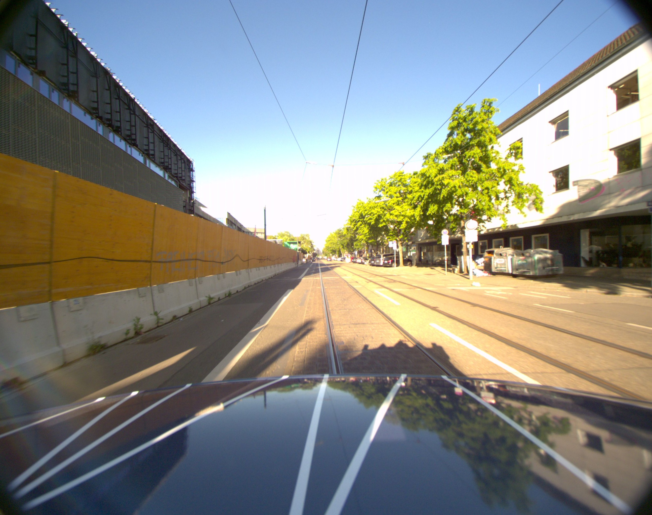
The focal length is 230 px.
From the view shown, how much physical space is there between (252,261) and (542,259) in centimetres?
1594

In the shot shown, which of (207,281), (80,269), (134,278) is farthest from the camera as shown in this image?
(207,281)

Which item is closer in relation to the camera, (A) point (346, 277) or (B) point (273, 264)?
(A) point (346, 277)

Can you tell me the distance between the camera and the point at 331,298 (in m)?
9.22

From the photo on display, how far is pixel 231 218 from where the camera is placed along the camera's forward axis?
74.5 meters

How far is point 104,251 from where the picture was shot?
4369 mm

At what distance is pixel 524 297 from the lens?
852 centimetres

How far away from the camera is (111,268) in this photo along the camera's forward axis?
4.53 m

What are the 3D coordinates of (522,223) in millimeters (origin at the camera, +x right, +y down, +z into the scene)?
(12957, -2393, 15192)

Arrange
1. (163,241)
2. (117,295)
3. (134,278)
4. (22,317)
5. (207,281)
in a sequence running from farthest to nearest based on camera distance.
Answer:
(207,281), (163,241), (134,278), (117,295), (22,317)

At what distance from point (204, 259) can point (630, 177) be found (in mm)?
19541

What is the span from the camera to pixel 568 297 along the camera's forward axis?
8298mm

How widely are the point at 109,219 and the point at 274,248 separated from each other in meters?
16.2

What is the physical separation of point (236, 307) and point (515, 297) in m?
10.2

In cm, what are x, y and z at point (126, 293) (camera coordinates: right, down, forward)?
(-428, 72, 488)

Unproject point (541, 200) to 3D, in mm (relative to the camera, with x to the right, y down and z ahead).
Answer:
(11863, -3308, 12678)

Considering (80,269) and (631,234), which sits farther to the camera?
(631,234)

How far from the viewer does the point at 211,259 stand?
28.4 feet

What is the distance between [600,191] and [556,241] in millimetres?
3424

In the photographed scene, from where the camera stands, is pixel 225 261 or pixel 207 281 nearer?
pixel 207 281

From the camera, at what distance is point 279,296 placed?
33.4 feet

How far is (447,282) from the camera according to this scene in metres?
13.4

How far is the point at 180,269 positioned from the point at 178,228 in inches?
48.0
